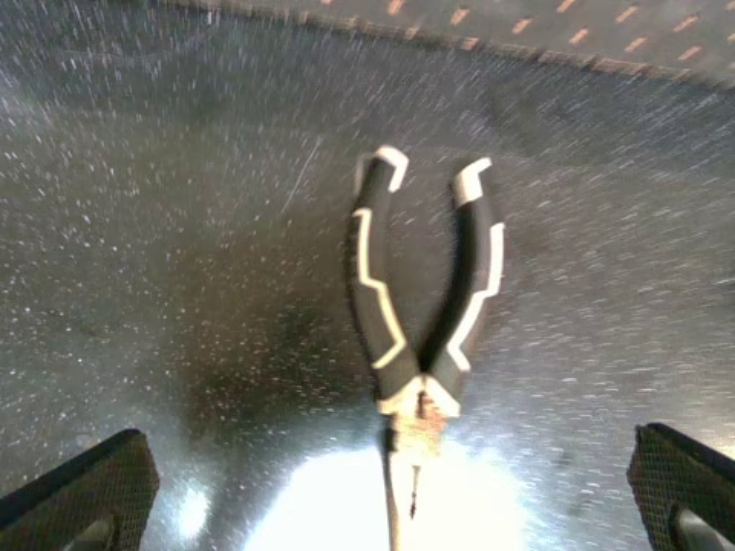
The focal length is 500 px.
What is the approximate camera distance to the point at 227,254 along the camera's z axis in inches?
7.18

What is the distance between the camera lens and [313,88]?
19.3cm

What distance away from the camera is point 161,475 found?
0.171 m

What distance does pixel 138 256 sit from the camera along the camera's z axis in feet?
0.584

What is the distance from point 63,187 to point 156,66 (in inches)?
2.18

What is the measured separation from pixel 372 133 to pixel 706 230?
6.03 inches

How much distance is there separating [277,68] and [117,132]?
6.3cm

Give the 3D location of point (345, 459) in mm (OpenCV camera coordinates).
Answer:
(-8, 67, 181)

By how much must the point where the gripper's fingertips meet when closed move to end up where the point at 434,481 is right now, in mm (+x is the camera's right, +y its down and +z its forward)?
(22, 41, 88)

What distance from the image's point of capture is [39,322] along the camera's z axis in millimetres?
171

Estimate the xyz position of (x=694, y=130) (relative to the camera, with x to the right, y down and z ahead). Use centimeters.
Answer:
(14.7, -6.5, 21.7)

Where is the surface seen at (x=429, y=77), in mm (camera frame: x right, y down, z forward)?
(25, -80, 200)

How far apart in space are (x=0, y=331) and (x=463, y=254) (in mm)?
165

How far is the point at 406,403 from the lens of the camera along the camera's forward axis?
0.173 m

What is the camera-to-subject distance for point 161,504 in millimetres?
170

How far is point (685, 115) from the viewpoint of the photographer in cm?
21.7

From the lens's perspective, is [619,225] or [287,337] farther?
[619,225]

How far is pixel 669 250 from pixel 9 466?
0.263m

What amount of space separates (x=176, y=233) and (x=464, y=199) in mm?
108

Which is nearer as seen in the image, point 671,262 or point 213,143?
point 213,143

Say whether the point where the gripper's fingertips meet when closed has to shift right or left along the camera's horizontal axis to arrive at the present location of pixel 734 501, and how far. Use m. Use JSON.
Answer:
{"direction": "right", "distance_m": 0.047}

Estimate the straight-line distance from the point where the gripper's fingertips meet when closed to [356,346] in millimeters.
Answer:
90

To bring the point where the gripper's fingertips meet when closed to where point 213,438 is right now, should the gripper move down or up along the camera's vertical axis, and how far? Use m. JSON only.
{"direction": "down", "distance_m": 0.021}

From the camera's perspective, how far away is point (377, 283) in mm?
173

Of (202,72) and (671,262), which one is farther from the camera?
(671,262)
